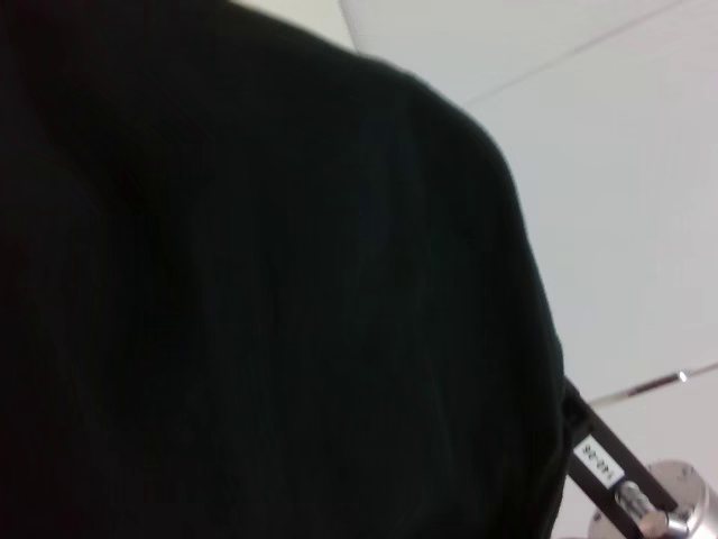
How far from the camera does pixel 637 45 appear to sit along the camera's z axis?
72.7 centimetres

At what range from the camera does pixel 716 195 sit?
0.663m

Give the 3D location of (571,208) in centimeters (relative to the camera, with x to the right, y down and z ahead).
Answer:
(22.9, -6.8, 71.4)

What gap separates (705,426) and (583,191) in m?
0.253

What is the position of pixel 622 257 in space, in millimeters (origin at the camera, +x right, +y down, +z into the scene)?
(269, -16, 683)

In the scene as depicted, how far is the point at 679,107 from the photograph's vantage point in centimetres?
69.6

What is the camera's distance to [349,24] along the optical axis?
2.847 feet

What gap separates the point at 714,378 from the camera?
626mm

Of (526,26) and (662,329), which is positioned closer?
(662,329)

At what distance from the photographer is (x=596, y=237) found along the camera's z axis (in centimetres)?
69.7

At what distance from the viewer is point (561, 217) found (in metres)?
0.716

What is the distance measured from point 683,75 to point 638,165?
0.103m

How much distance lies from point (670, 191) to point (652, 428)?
231 mm

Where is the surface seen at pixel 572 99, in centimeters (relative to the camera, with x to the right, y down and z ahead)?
(23.8, -18.8, 74.1)

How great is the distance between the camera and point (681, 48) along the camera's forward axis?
0.709 meters

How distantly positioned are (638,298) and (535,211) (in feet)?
0.446

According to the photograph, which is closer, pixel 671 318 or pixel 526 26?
pixel 671 318

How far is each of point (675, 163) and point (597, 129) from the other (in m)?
0.085

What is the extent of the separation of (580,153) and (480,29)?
198 millimetres

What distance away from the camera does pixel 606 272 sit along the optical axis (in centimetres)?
68.6
